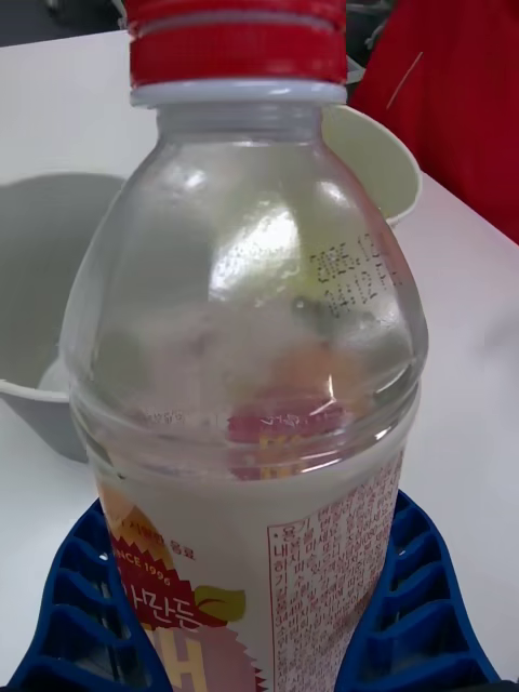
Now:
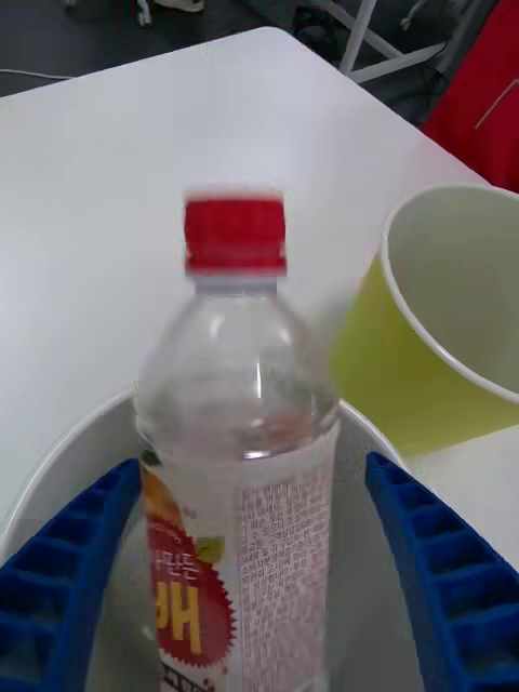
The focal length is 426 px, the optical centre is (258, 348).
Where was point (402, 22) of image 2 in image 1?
[366, 41]
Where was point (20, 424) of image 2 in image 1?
out of view
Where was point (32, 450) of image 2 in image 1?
out of view
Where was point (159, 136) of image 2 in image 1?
[110, 92]
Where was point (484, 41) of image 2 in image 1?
[389, 32]
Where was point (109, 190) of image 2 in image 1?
[62, 128]
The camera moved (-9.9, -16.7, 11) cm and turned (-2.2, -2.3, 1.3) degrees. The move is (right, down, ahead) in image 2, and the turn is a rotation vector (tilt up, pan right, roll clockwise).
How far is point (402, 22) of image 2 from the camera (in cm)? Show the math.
Same point in image 1: (366, 41)
Lens distortion: small
With the camera's turn undone = (366, 41) rotated by (2.2, 2.3, -1.3) degrees = (380, 9)
Shift in x = 380 - 402 = -22 px
Pixels from centre = 380 - 258 = 122 px
Depth = (focal length * move right - pixels from centre * move ahead) / shift = (426 * (-9.9) - 122 * 11) / (-22) = (-4217.4 - 1342) / (-22) = -5559.4 / (-22) = 252.7 cm
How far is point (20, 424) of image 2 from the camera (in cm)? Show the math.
Same point in image 1: out of view, so can't triangulate
Depth ≈ 42.6 cm
